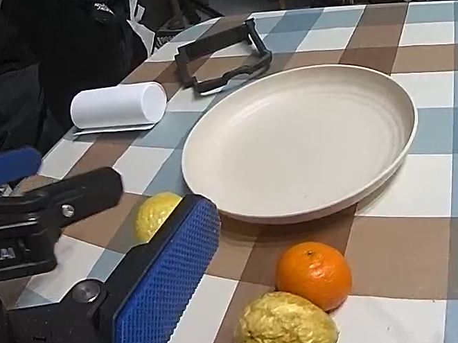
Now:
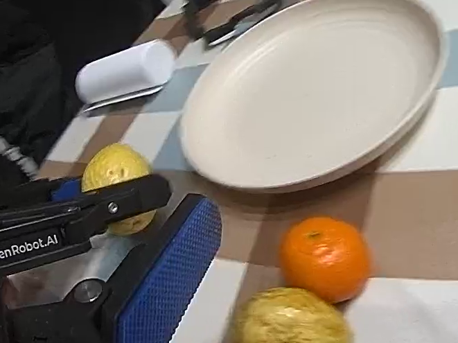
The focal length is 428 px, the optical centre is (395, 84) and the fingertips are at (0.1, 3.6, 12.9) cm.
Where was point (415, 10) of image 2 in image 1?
[392, 88]
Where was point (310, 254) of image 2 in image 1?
[305, 267]
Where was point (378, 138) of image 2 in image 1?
[357, 188]
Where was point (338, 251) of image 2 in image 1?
[328, 266]
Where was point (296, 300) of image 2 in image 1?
[295, 300]
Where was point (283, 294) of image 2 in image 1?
[284, 295]
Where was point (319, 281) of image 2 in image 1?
[312, 289]
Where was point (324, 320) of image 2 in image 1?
[319, 316]
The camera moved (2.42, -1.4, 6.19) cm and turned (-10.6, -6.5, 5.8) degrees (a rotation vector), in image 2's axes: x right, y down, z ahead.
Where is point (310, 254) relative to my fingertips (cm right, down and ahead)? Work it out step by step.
Same point in image 1: (305, 267)
Lens distortion: too large to triangulate
Depth by eye ~ 18.6 cm
Right of the camera ~ -4.0 cm
Down from the camera ~ 7.9 cm
From the fingertips = (right, down, depth) - fingertips = (-4.0, 7.9, 18.6) - (0.1, 3.6, 12.9) = (-4.1, 4.3, 5.7) cm
If I closed now, would that point be between the fingertips? no
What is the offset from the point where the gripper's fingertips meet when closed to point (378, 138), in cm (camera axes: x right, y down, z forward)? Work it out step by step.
Same point in image 1: (357, 188)
Lens distortion: small
With the camera's turn undone = (357, 188) rotated by (10.6, 6.5, -5.8) degrees = (413, 108)
Shift in x = 413 - 378 = 35 px
Pixels from centre = 413 - 395 = 18 px
Depth = (focal length * move right - pixels from centre * move ahead) / shift = (428 * 2.42 - 18 * 6.19) / 35 = (1035.76 - 111.42) / 35 = 924.34 / 35 = 26.4 cm
Right of the camera = (x - centre x) * depth / focal length = (378 - 395) * 26.4 / 428 = -1.0 cm
Down from the camera = (y - centre y) * depth / focal length = (138 - 84) * 26.4 / 428 = 3.3 cm
From the fingertips = (right, down, depth) - fingertips = (-1.0, 3.3, 26.4) - (0.1, 3.6, 12.9) = (-1.1, -0.3, 13.5) cm
If I closed now, would that point be between the fingertips? no
